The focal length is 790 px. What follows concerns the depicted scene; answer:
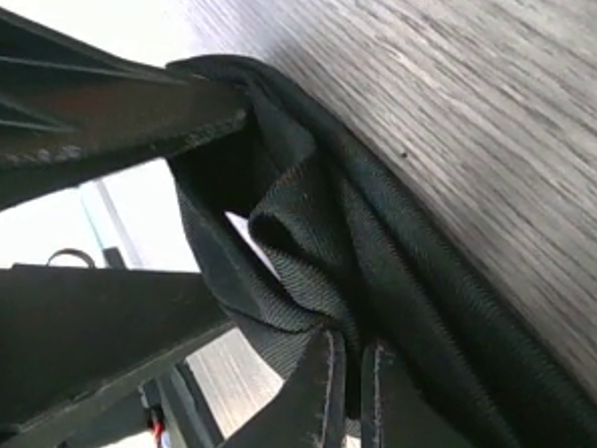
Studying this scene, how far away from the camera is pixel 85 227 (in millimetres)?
669

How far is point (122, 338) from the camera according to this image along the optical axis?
20.2cm

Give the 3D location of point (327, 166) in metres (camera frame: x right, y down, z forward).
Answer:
(0.006, -0.010, 0.145)

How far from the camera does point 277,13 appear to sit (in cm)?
16.6

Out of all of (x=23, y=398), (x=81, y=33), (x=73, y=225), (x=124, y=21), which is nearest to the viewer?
(x=23, y=398)

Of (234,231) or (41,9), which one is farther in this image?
(41,9)

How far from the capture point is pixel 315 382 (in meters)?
0.115

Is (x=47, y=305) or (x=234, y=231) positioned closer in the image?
(x=234, y=231)

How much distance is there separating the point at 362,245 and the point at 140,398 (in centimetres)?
36.9

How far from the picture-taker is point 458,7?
104 millimetres

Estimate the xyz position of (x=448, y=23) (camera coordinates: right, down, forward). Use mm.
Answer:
(21, -27, 108)

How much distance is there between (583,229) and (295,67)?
0.087 m

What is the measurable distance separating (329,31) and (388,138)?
0.99 inches

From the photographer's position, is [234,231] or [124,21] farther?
[124,21]

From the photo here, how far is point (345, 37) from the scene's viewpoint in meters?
0.139

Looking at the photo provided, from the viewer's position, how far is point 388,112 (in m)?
0.131

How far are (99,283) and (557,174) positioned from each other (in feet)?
0.497

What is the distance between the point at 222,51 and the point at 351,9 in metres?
0.081

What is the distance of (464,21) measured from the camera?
4.10 inches

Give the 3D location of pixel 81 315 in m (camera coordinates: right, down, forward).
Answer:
(-0.055, 0.024, 0.208)

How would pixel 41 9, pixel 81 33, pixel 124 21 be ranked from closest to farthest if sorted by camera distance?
pixel 124 21 → pixel 81 33 → pixel 41 9

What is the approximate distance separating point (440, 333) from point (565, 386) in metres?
0.025

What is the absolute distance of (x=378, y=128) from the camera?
0.447 ft
